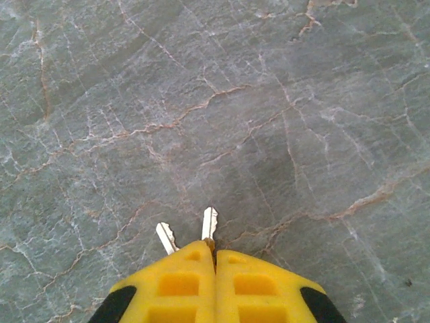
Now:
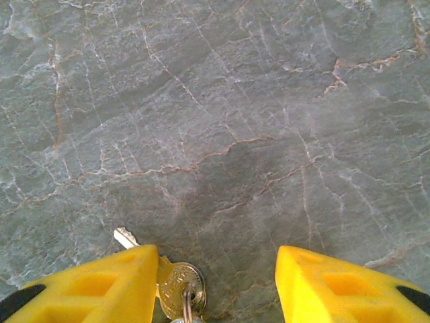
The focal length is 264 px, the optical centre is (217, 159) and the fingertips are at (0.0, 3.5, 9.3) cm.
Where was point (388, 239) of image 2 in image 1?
[377, 174]
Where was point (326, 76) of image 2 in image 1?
[299, 18]
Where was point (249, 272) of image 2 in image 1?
[239, 220]
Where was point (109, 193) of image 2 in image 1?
[98, 157]
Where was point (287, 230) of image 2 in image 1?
[272, 175]
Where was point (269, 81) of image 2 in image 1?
[243, 30]
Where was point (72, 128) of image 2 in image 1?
[59, 99]
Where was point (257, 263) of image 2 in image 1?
[246, 211]
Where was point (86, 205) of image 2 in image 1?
[78, 171]
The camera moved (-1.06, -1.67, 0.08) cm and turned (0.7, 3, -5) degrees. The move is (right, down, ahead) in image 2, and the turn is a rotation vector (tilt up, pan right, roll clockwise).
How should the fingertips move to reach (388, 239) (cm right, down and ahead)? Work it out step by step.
Match in image 1: (377, 174)
Lens distortion: small
Corrected for the turn = (377, 174) rotated by (-0.7, -3, 5) degrees = (357, 190)
Parallax in y = 190 − 239 = -49 px
Pixels from centre = 190 − 159 = 31 px
Depth = (focal length × move down − pixels from centre × move ahead) / parallax = (264 × (-1.67) − 31 × 0.08) / (-49) = (-440.88 − 2.48) / (-49) = -443.36 / (-49) = 9.0 cm
Right of the camera = (x − centre x) × depth / focal length = (388 − 217) × 9.0 / 264 = 5.8 cm
Down from the camera = (y − centre y) × depth / focal length = (239 − 159) × 9.0 / 264 = 2.7 cm
From the fingertips = (right, down, depth) − fingertips = (5.8, 2.7, 9.0) − (0.0, 3.5, 9.3) = (5.8, -0.8, -0.3) cm
Would closing now pinch that exact spot? no
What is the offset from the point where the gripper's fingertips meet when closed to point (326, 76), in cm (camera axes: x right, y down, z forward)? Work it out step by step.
Match in image 1: (299, 18)
Lens distortion: small
Corrected for the turn = (299, 18) rotated by (-0.7, -3, 5) degrees = (295, 31)
Parallax in y = 31 − 76 = -45 px
Pixels from centre = 31 − 159 = -128 px
Depth = (focal length × move down − pixels from centre × move ahead) / parallax = (264 × (-1.67) − (-128) × 0.08) / (-45) = (-440.88 − (-10.24)) / (-45) = -430.64 / (-45) = 9.6 cm
Right of the camera = (x − centre x) × depth / focal length = (326 − 217) × 9.6 / 264 = 4.0 cm
Down from the camera = (y − centre y) × depth / focal length = (76 − 159) × 9.6 / 264 = -3.0 cm
From the fingertips = (right, down, depth) − fingertips = (4.0, -3.0, 9.6) − (0.0, 3.5, 9.3) = (4.0, -6.5, 0.3) cm
Would closing now pinch that exact spot? no
